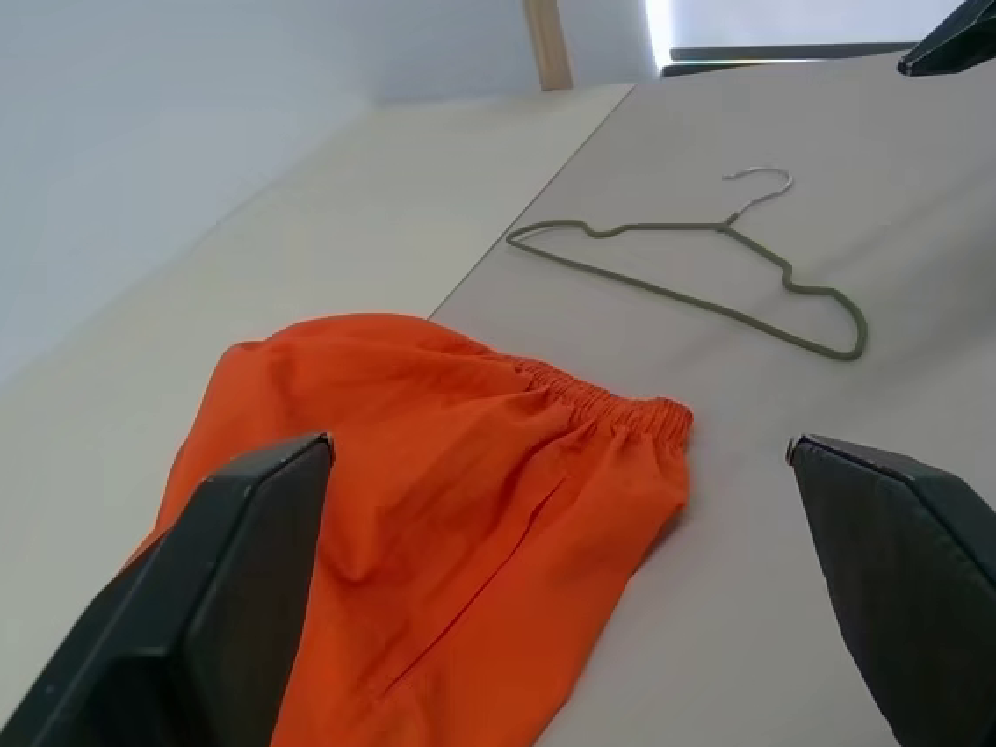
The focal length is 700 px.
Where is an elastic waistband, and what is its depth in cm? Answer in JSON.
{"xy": [659, 417], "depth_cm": 34.6}
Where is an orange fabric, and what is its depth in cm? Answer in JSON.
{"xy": [503, 491], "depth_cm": 33.6}
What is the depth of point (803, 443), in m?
0.10
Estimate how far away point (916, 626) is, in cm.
7.4
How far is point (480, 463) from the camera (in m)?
0.33
